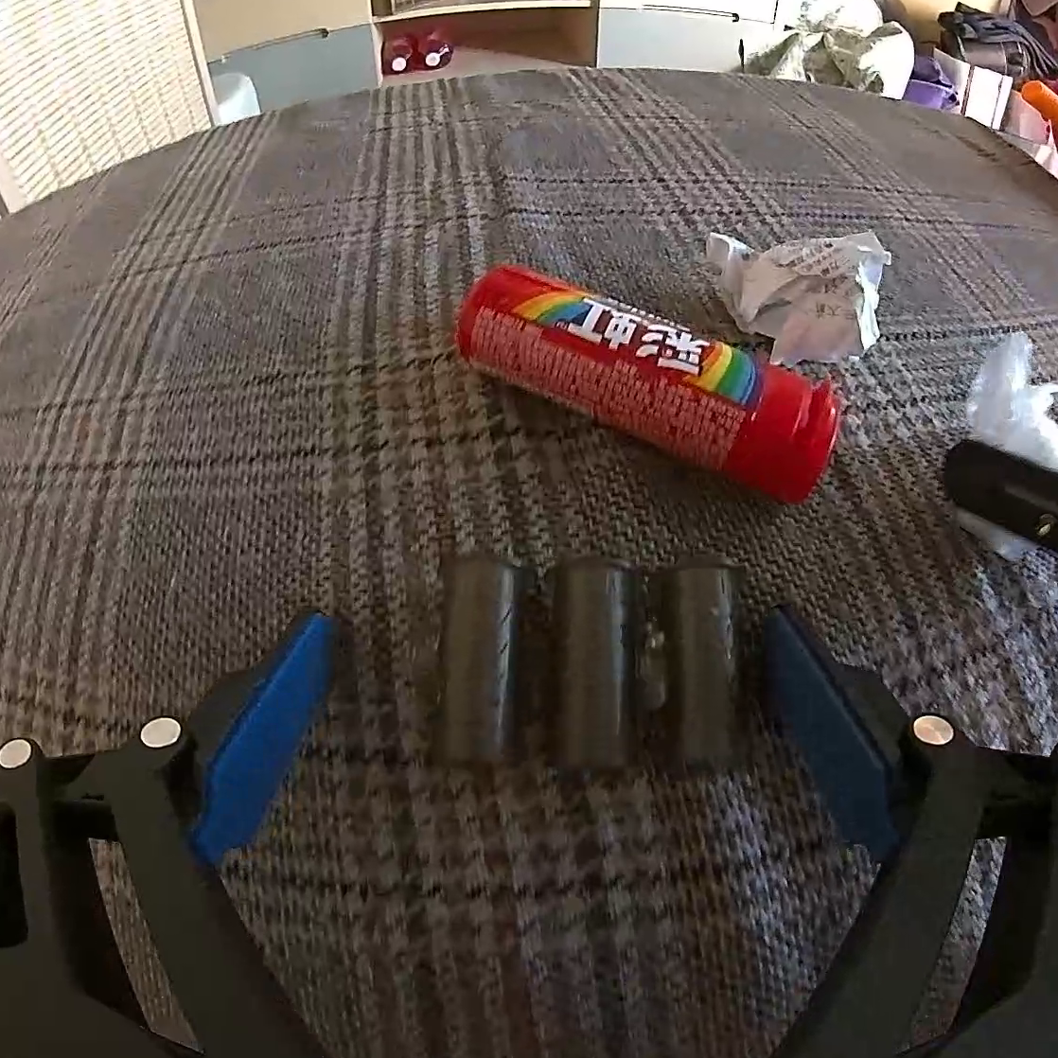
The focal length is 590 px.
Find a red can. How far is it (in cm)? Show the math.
Position in the image: (645, 374)
Edges: (623, 432), (671, 323)
Span in pixels = √((671 − 623)² + (432 − 323)²) = 119 px
Real span ≈ 2.7 cm
Distance from the camera = focal length × real span / span in pixels = 590 × 2.7 / 119 = 13.4 cm
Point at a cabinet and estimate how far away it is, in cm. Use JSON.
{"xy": [494, 5], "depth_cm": 102.9}
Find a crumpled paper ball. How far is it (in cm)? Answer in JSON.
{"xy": [806, 294], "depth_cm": 14.0}
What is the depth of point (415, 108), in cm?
28.2
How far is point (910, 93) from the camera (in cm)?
103.6
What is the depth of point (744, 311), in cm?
15.2
